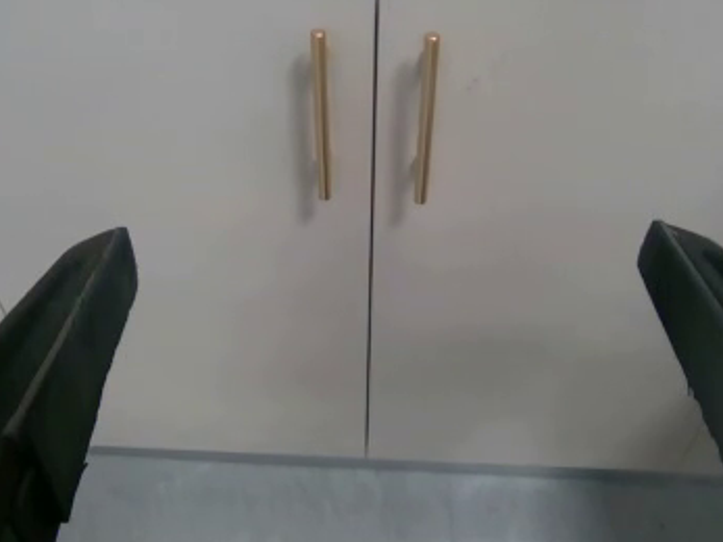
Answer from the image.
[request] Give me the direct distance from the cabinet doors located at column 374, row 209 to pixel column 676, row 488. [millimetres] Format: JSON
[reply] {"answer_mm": 714}
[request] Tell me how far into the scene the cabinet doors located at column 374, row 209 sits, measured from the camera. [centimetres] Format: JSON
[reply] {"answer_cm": 63.2}
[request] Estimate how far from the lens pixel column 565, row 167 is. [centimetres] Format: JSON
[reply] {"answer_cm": 59.1}
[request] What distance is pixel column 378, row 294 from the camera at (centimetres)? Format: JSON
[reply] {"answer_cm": 71.0}
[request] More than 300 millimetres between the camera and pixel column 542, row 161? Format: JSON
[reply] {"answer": true}
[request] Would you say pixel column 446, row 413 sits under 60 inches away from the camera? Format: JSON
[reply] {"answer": true}
